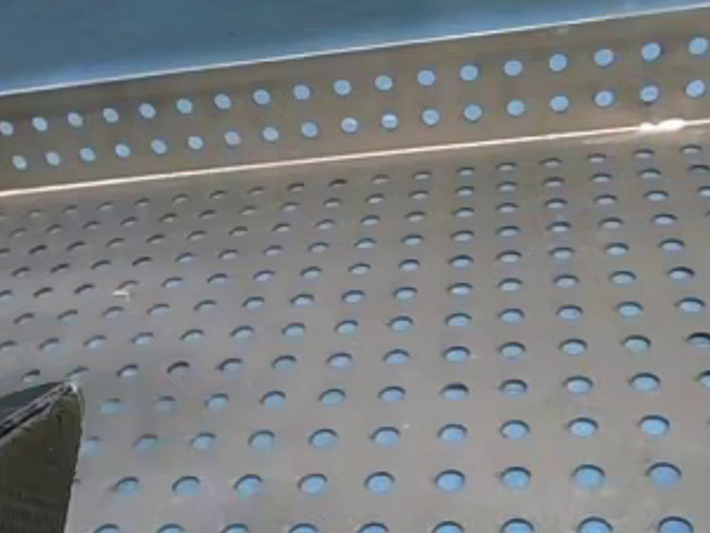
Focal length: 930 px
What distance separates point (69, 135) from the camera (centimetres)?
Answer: I'd say 36 centimetres.
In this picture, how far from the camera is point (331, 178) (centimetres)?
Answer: Depth: 34 centimetres.
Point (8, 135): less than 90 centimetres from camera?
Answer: Yes
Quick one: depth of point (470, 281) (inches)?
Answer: Roughly 11 inches.
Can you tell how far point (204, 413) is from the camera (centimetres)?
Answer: 24 centimetres.
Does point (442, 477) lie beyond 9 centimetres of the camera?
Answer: Yes
